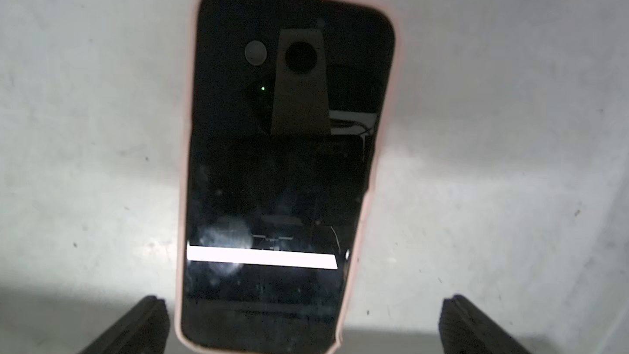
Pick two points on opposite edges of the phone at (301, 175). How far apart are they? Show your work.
Physical size: about 7.5 cm
Edge pixels: (186, 162), (372, 184)
Apparent size = sqrt((372 - 186)^2 + (184 - 162)^2) = 187 px
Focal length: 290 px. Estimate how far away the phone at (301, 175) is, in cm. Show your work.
Distance = focal length * physical size / apparent size = 290 * 7.5 / 187 = 11.6 cm
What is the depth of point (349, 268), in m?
0.131
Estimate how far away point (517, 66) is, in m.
0.114
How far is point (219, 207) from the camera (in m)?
0.119
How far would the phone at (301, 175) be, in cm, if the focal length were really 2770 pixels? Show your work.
Distance = focal length * physical size / apparent size = 2770 * 7.5 / 187 = 111.1 cm
